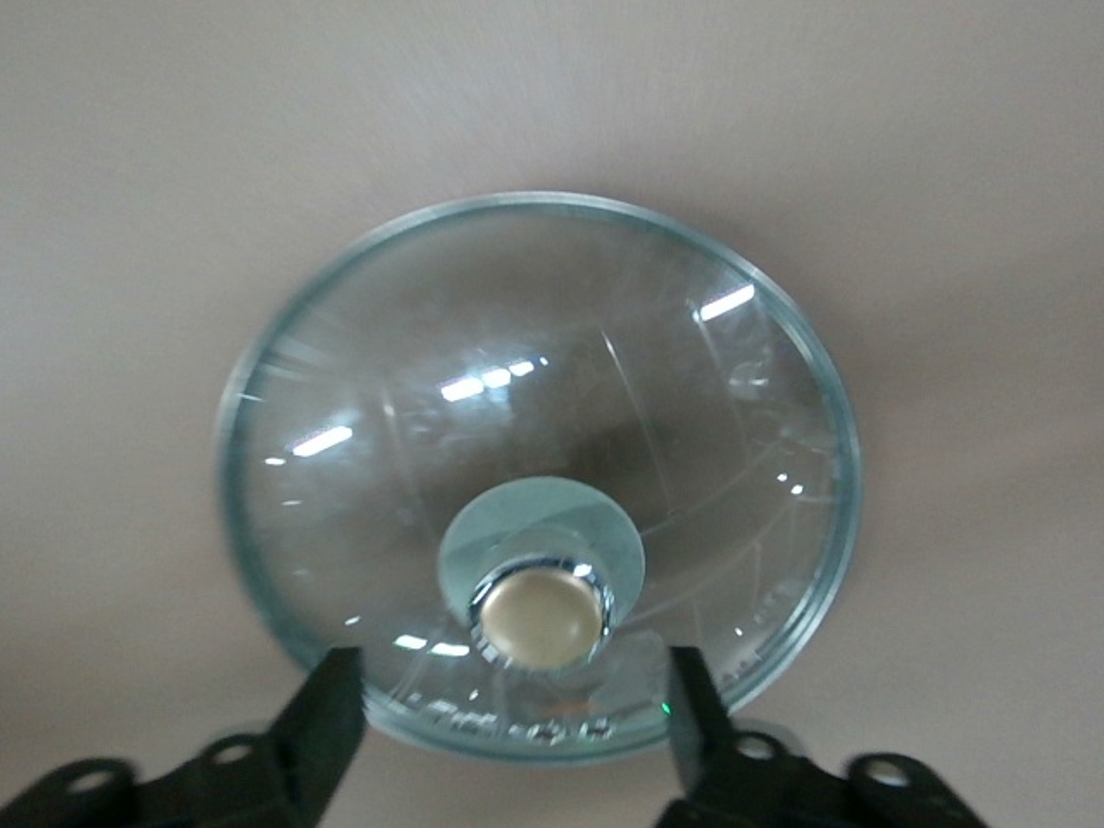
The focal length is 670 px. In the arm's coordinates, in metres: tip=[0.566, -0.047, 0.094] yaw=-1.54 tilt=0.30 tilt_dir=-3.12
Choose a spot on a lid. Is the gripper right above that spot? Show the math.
Lid: at (537, 433)
Going straight down, the gripper lands at: (524, 555)
Gap right in the image ≈ 0.004 m
Gap up in the image ≈ 0.019 m
Image right, in the arm's axes = (cos(yaw), sin(yaw)) = (cos(-1.54), sin(-1.54)) = (0.031, -1.000)
Image up, in the arm's axes = (-sin(yaw), cos(yaw)) = (1.000, 0.031)
Move = gap right × image right + gap up × image up = 0.004 × (0.031, -1.000) + 0.019 × (1.000, 0.031) = (0.019, -0.003) m
New position = tip + move = (0.566, -0.047) + (0.019, -0.003) = (0.585, -0.050) m
Length of the move = √(0.019² + (-0.003)²) = 0.019 m
Lined up (within 0.02 m)? 0.019 < 0.02, so yes
